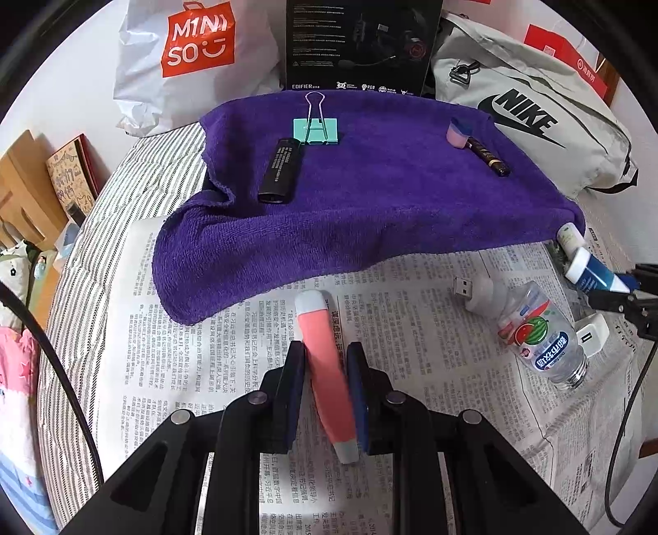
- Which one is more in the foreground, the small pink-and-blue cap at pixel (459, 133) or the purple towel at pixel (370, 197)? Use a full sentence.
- In the comparison between the small pink-and-blue cap at pixel (459, 133) and the purple towel at pixel (370, 197), the closer to the camera is the purple towel.
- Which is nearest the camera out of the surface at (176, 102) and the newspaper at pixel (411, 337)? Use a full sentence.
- Of the newspaper at pixel (411, 337) and the surface at (176, 102), the one nearer the lens is the newspaper at pixel (411, 337).
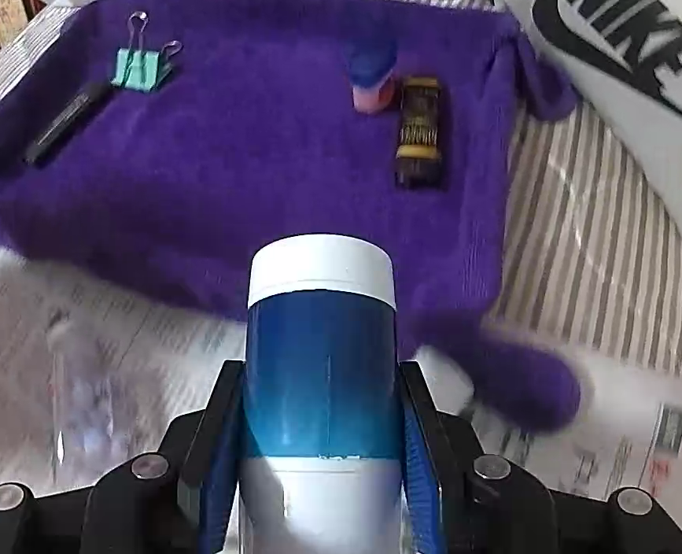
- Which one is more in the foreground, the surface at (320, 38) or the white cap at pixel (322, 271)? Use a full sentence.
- In the comparison between the surface at (320, 38) and the white cap at pixel (322, 271), the closer to the camera is the white cap at pixel (322, 271).
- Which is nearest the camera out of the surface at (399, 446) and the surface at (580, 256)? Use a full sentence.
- Of the surface at (580, 256) and the surface at (399, 446), the one nearer the lens is the surface at (399, 446).
